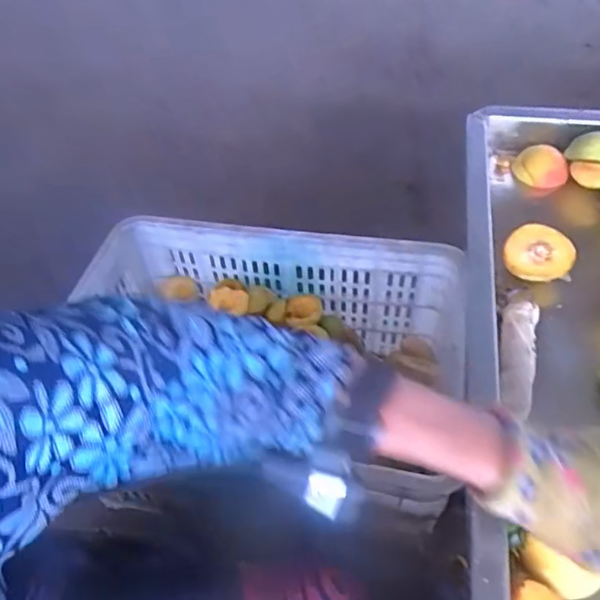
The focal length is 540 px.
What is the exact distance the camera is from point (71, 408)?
0.862 ft

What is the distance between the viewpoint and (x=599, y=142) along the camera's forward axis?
0.617 meters

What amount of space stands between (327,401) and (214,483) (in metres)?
0.546

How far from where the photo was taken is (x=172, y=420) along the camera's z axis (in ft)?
1.043

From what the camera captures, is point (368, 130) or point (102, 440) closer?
point (102, 440)

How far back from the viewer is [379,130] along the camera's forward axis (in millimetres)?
1598

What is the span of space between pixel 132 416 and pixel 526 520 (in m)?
0.234

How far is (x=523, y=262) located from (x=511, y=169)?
18.6 cm

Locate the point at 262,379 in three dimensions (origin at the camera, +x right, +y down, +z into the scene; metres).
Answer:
(-0.022, 0.047, 0.320)

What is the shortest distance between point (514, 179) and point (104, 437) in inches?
22.40

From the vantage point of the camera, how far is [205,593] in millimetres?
367

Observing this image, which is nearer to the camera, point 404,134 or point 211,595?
point 211,595

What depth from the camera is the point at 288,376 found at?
1.056 feet

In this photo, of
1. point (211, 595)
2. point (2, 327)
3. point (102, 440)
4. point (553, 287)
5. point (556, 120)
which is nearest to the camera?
point (2, 327)

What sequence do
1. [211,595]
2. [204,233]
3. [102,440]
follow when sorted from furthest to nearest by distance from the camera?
[204,233] → [211,595] → [102,440]

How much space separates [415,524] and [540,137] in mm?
501

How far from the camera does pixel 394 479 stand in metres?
0.560

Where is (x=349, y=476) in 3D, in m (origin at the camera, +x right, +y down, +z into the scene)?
(0.032, 0.114, 0.347)

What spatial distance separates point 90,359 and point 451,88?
1456 millimetres

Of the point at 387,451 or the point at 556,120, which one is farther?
the point at 556,120

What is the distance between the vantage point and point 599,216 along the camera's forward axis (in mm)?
634

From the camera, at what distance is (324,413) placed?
32.4 centimetres

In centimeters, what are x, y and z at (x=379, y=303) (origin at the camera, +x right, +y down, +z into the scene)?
(12.9, 0.6, 87.9)
